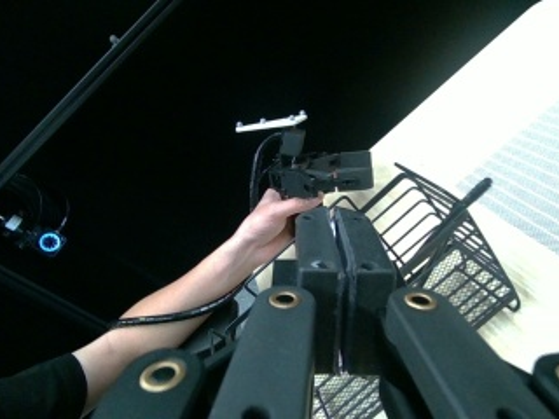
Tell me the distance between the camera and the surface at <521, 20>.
0.546 meters

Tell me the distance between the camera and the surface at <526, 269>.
0.317 meters

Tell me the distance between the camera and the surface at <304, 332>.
0.063 meters

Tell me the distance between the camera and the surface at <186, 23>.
0.971 meters

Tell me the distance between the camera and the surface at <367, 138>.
1.264 meters

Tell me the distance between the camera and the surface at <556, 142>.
0.375 meters

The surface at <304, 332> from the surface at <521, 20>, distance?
0.670 meters

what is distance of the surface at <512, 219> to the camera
0.356 meters

